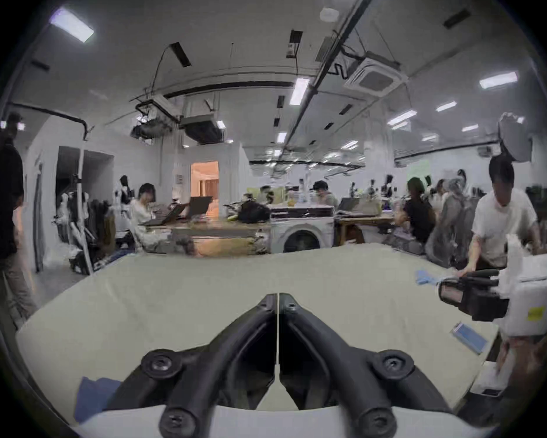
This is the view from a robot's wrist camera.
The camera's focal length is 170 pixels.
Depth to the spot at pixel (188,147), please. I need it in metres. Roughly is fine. 5.66
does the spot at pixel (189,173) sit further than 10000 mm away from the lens No.
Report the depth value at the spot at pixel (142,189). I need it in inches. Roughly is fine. 62
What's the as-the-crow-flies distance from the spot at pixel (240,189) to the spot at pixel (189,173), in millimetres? 2137
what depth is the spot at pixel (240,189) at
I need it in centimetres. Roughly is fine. 644
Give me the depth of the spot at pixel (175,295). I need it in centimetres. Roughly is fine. 54
